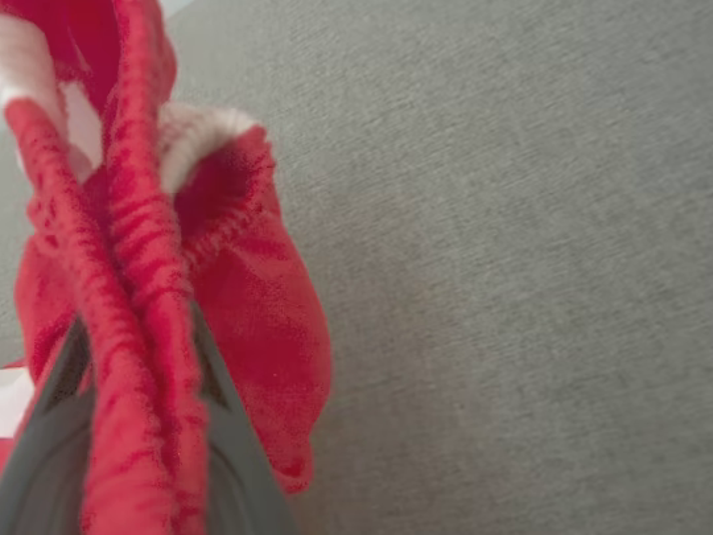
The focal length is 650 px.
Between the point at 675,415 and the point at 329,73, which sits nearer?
the point at 675,415

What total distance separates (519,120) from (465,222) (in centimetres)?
3.8

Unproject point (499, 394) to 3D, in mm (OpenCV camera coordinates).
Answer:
(36, 33, 182)

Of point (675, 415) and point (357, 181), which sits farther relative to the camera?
point (357, 181)

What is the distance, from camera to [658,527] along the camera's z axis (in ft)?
0.519

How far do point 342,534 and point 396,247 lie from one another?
8.8cm

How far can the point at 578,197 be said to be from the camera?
0.202 meters

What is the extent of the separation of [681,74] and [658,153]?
0.028m

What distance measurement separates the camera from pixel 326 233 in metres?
0.226

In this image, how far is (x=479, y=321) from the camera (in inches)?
7.59

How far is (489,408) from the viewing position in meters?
0.181

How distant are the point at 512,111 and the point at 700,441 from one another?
0.359 ft

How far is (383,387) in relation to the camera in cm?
19.3

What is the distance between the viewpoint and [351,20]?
28.1 centimetres

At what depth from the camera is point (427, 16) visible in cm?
26.3

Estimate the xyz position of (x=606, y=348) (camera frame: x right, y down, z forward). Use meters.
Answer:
(0.059, 0.020, 0.179)

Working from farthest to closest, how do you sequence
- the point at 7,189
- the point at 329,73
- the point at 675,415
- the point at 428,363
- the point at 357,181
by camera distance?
1. the point at 7,189
2. the point at 329,73
3. the point at 357,181
4. the point at 428,363
5. the point at 675,415

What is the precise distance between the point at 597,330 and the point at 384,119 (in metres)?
0.104

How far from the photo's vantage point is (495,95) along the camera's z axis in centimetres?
23.0

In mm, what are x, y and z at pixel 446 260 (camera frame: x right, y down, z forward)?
(25, -2, 205)

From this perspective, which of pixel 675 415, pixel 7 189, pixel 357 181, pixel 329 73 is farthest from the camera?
pixel 7 189

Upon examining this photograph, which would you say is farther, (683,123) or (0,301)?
(0,301)

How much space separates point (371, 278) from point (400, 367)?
0.104 feet
